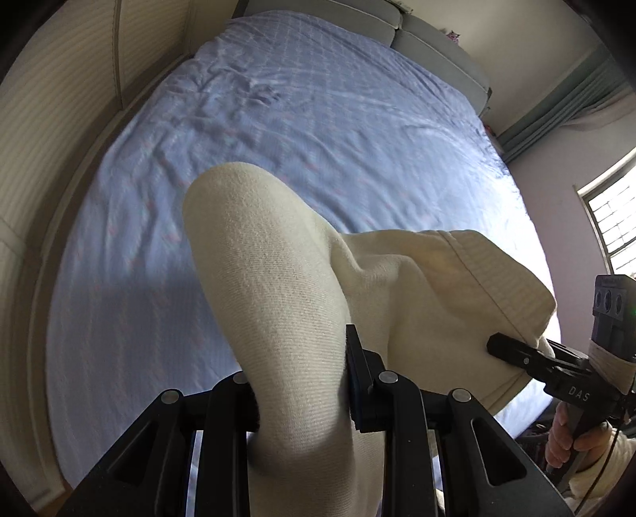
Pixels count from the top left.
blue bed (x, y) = (318, 111)
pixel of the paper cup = paper cup not visible
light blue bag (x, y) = no light blue bag visible
